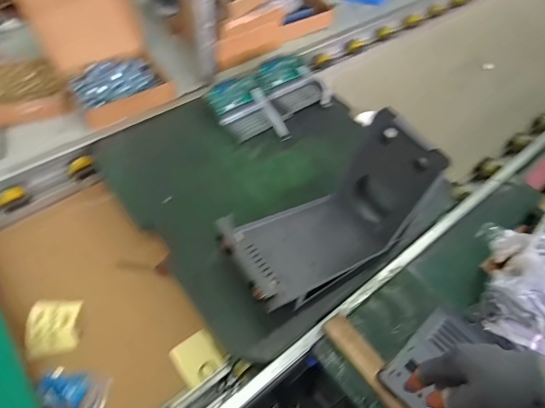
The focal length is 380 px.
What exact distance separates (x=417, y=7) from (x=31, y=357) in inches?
53.31

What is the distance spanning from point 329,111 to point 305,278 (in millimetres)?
487

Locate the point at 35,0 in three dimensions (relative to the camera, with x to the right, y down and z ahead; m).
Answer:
(-0.529, -0.455, 0.847)

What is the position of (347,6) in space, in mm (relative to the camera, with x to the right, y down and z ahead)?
(243, -640, 1228)

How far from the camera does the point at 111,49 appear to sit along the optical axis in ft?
3.163

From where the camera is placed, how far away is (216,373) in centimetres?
62.9

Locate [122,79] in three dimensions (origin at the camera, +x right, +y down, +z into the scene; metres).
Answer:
(-0.356, -0.296, 0.902)

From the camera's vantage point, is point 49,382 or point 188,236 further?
point 188,236

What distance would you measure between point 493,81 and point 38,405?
4.708 feet

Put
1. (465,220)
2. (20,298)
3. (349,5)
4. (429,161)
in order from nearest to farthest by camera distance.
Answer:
(429,161)
(20,298)
(465,220)
(349,5)

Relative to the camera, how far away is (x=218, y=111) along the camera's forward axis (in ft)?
2.878

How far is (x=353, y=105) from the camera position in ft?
5.735

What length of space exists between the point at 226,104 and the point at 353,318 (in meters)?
0.547

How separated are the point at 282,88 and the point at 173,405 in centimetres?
71.9

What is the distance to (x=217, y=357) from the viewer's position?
66.1 cm

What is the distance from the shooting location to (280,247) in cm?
63.8

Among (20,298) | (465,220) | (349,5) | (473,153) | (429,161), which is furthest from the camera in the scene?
(473,153)

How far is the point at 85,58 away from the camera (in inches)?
37.45

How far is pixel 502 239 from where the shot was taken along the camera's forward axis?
0.584m

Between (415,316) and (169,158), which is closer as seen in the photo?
(415,316)

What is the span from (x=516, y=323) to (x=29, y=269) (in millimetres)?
816

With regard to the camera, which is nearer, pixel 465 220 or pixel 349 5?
pixel 465 220

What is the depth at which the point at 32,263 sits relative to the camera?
67.5cm
